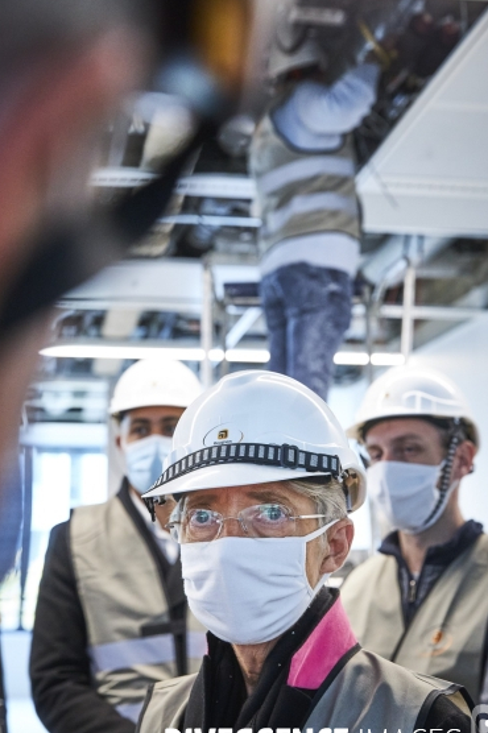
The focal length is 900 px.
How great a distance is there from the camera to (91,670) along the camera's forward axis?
7.18 ft

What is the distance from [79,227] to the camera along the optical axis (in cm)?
35

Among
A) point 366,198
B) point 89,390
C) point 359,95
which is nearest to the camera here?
point 359,95

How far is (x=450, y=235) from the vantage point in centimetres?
505

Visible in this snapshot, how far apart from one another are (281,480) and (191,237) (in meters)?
4.36

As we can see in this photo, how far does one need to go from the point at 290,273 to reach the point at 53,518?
97cm

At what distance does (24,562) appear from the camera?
44 cm

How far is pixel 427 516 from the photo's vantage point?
2.36 meters

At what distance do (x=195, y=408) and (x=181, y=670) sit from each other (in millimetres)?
1055

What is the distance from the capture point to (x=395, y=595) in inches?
91.2

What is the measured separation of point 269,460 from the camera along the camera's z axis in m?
1.33

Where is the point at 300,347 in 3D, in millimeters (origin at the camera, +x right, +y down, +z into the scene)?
(157, -53, 2514)

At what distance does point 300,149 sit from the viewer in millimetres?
2876

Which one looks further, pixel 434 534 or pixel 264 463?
pixel 434 534

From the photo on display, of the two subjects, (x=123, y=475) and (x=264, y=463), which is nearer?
(x=264, y=463)

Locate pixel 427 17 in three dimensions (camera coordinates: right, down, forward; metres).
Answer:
(0.67, -1.26, 3.27)

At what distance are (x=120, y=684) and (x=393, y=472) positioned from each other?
2.89ft

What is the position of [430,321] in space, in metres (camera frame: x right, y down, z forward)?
(1.62, -0.39, 7.79)

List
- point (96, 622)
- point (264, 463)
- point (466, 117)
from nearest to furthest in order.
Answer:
point (264, 463), point (96, 622), point (466, 117)

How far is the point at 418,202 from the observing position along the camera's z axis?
4.63 meters

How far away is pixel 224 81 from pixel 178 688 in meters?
1.22

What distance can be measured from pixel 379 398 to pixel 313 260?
45 cm

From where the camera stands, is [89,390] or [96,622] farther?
[89,390]
